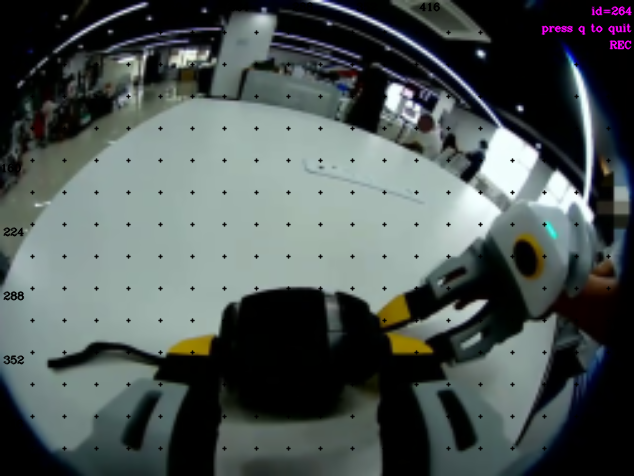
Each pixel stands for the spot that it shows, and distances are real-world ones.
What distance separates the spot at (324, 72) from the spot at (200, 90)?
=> The vector from the spot at (324, 72) to the spot at (200, 90) has a length of 122.7 in.
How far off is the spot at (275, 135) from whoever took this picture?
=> The distance from the camera to the spot at (275, 135) is 18.0 in.
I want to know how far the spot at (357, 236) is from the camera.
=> By my estimate, the spot at (357, 236) is 10.5 in from the camera.
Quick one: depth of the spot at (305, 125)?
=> The spot at (305, 125) sits 24.1 in from the camera.
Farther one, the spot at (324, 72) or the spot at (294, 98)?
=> Of the two, the spot at (324, 72) and the spot at (294, 98), the farther is the spot at (324, 72).
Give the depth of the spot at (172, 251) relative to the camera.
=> The spot at (172, 251) appears at a camera distance of 6.6 in.
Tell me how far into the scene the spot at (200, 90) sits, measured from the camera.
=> The depth of the spot at (200, 90) is 138.5 in.
